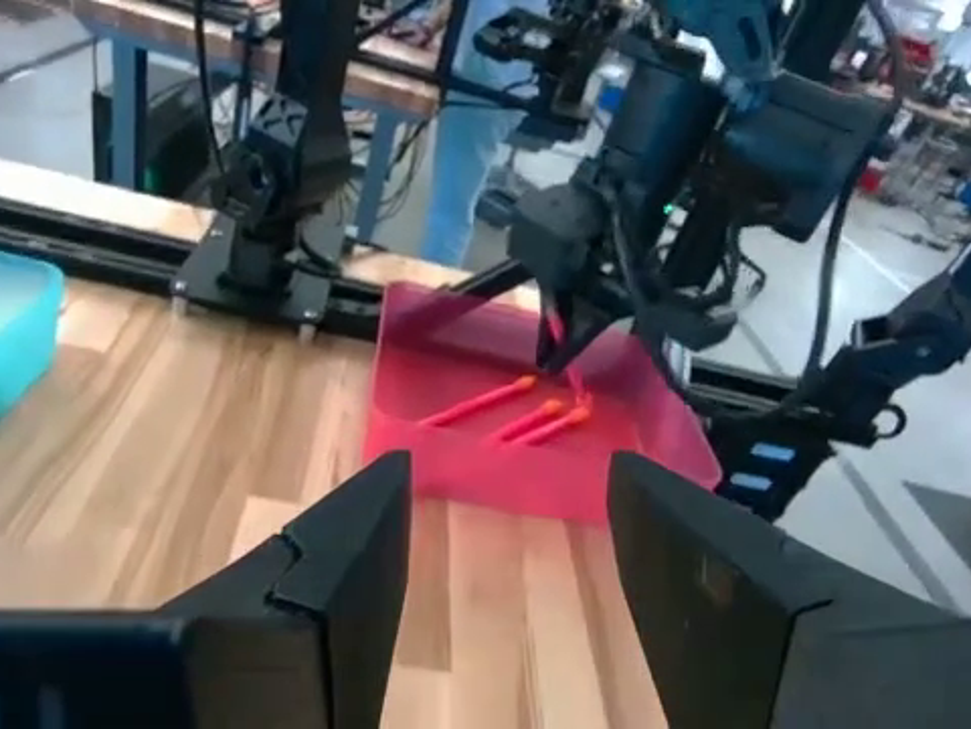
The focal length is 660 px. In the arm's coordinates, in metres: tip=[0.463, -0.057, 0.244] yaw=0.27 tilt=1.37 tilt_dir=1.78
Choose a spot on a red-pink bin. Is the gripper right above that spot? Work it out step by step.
Red-pink bin: pixel (478, 456)
Spot straight below the gripper: below the image
Gap right in the image ≈ 0.055 m
Gap up in the image ≈ 0.261 m
Image right, in the arm's axes = (cos(yaw), sin(yaw)) = (cos(0.27), sin(0.27)) = (0.964, 0.267)
Image up, in the arm's axes = (-sin(yaw), cos(yaw)) = (-0.267, 0.964)
Move = gap right × image right + gap up × image up = 0.055 × (0.964, 0.267) + 0.261 × (-0.267, 0.964) = (-0.017, 0.266) m
New position = tip + move = (0.463, -0.057) + (-0.017, 0.266) = (0.446, 0.209) m
Length of the move = √((-0.017)² + 0.266²) = 0.267 m
Lined up (within 0.02 m)? 0.267 ≥ 0.02, so no
